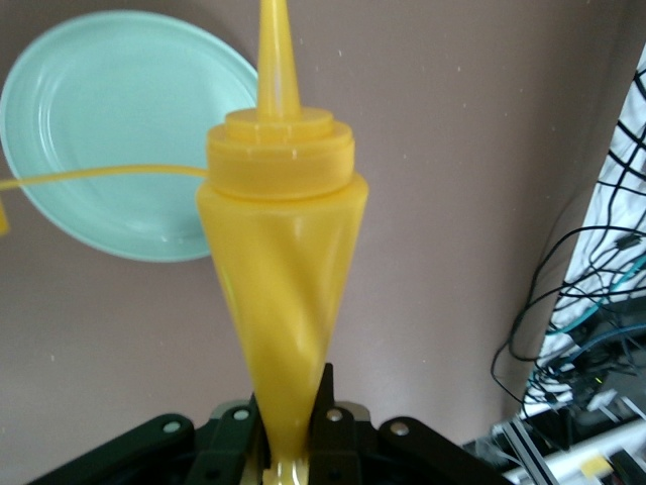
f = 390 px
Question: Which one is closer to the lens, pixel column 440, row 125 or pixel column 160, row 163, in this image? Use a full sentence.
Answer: Looking at pixel column 440, row 125 and pixel column 160, row 163, what sits nearer the lens is pixel column 160, row 163.

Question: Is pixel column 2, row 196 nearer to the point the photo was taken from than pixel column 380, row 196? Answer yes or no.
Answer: Yes

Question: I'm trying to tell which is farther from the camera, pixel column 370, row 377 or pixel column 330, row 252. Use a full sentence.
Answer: Of pixel column 370, row 377 and pixel column 330, row 252, the one farther from the camera is pixel column 370, row 377.

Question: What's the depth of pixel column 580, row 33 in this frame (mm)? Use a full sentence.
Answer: Along the camera's viewing axis, pixel column 580, row 33 is 361 mm out.

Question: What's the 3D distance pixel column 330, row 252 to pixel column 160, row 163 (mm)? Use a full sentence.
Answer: The direct distance between pixel column 330, row 252 and pixel column 160, row 163 works out to 266 mm.

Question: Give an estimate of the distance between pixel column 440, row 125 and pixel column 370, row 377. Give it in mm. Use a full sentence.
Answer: Pixel column 370, row 377 lies at a distance from pixel column 440, row 125 of about 426 mm.

